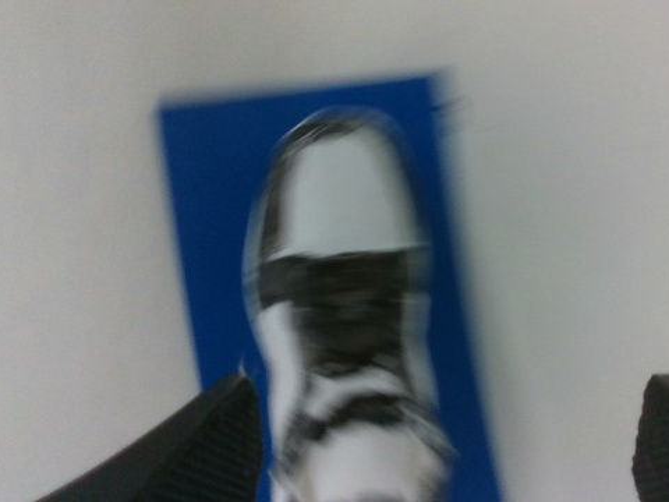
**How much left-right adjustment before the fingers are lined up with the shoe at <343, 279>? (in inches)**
1.0 inches left.

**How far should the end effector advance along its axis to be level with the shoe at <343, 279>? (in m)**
0.058 metres.

